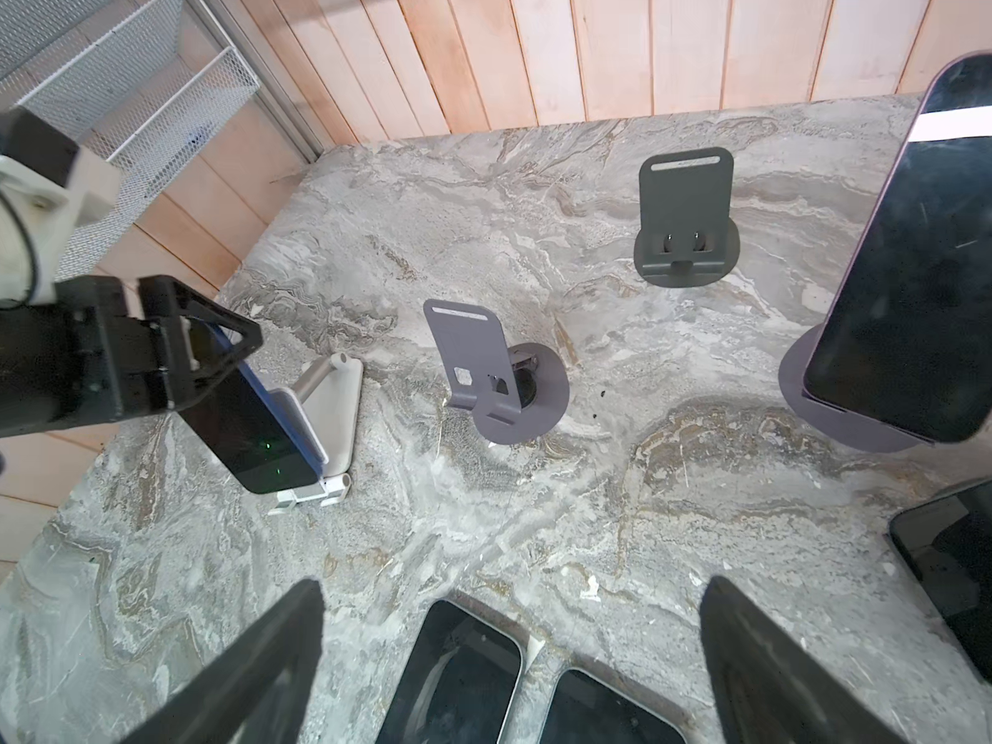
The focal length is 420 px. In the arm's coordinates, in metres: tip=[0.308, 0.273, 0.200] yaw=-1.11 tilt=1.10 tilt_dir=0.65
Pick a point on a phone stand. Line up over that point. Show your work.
Phone stand: at (508, 383)
Going straight down, the gripper lands at: (616, 638)
Gap right in the picture ≈ -0.042 m
Gap up in the picture ≈ 0.132 m
Picture right, in the arm's axes = (cos(yaw), sin(yaw)) = (cos(-1.11), sin(-1.11)) = (0.445, -0.896)
Picture up, in the arm's axes = (-sin(yaw), cos(yaw)) = (0.896, 0.445)
Move = gap right × picture right + gap up × picture up = -0.042 × (0.445, -0.896) + 0.132 × (0.896, 0.445) = (0.100, 0.096) m
Goal = tip + move = (0.308, 0.273) + (0.100, 0.096) = (0.408, 0.369) m
Length of the move = √(0.100² + 0.096²) = 0.139 m
Lined up before the move (within 0.02 m)? 0.139 ≥ 0.02, so no
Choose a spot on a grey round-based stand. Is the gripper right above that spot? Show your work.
Grey round-based stand: at (853, 430)
Going straight down, the gripper lands at: (616, 638)
Gap right in the picture ≈ 0.156 m
Gap up in the picture ≈ 0.096 m
Picture right, in the arm's axes = (cos(yaw), sin(yaw)) = (cos(-1.11), sin(-1.11)) = (0.445, -0.896)
Picture up, in the arm's axes = (-sin(yaw), cos(yaw)) = (0.896, 0.445)
Move = gap right × picture right + gap up × picture up = 0.156 × (0.445, -0.896) + 0.096 × (0.896, 0.445) = (0.155, -0.097) m
Goal = tip + move = (0.308, 0.273) + (0.155, -0.097) = (0.463, 0.176) m
Length of the move = √(0.155² + (-0.097)²) = 0.183 m
Lined up (within 0.02 m)? 0.183 ≥ 0.02, so no
